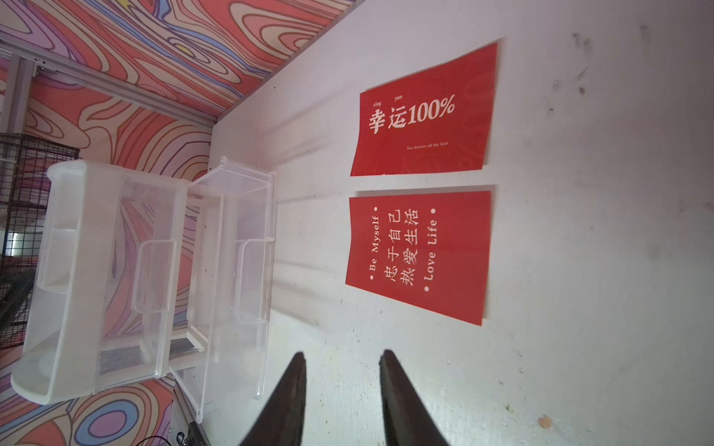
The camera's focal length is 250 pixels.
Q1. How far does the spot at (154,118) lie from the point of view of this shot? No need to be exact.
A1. Roughly 71 centimeters.

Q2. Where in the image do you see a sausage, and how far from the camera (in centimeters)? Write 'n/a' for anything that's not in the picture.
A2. n/a

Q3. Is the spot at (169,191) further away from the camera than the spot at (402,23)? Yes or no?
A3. yes

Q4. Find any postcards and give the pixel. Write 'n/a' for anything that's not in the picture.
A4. (421,247)

